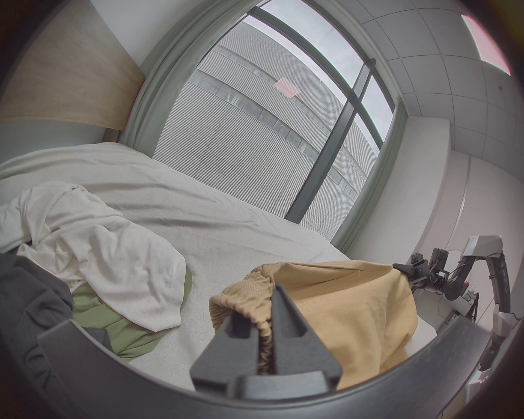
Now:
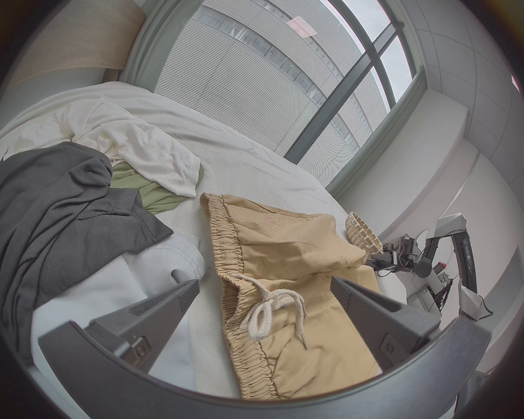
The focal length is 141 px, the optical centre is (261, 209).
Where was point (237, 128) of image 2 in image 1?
[236, 193]
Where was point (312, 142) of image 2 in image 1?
[312, 198]
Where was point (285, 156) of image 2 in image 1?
[286, 217]
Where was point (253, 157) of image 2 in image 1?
[254, 233]
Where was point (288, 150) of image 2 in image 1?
[289, 209]
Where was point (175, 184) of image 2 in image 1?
[152, 315]
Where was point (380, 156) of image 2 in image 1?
[380, 197]
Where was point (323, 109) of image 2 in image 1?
[318, 164]
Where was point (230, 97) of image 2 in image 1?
[227, 163]
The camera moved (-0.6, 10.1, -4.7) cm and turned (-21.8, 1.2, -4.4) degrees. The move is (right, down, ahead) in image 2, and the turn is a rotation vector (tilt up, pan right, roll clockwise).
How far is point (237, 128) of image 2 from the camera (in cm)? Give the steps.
In image 1: (236, 193)
Lens distortion: too large to triangulate
Depth by eye ≈ 106.5 cm
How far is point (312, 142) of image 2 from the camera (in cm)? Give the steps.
In image 1: (312, 198)
Lens distortion: too large to triangulate
Depth by eye ≈ 128.9 cm
